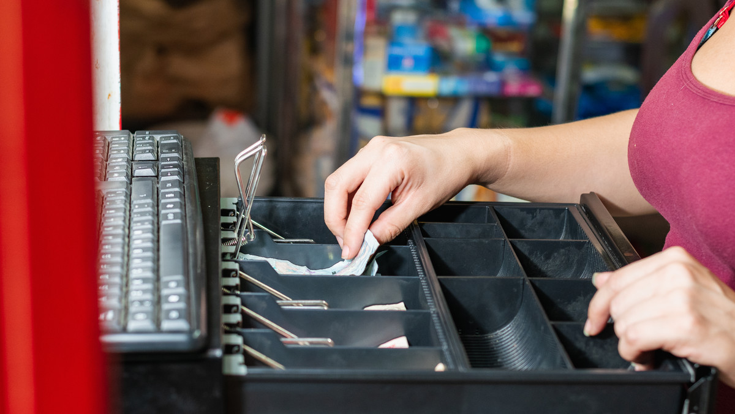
Estimate how far from the lens the computer keyboard is.
A) 0.864 metres
B) 0.362 metres
C) 0.234 metres
D) 0.559 metres

A

Let me know the length of the spring wire clip seen at (247, 190).
A) 0.129 metres
B) 0.366 metres
C) 0.218 metres

A

Looking at this picture, how long is the banknote seen at (334, 268)?
A) 0.037 metres
B) 0.143 metres
C) 0.019 metres
D) 0.073 metres

B

